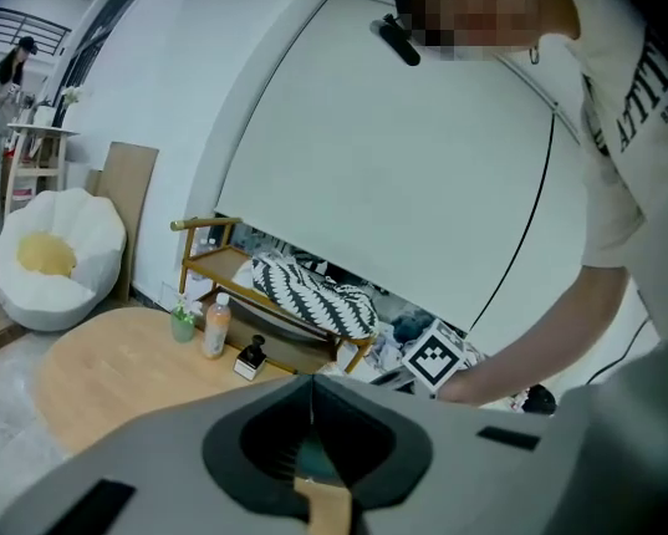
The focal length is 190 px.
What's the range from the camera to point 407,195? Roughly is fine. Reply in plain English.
37 inches.
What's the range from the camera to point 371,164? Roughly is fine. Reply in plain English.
36 inches.
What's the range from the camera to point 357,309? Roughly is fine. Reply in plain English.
22 inches.
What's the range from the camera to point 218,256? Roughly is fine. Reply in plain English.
26 inches.
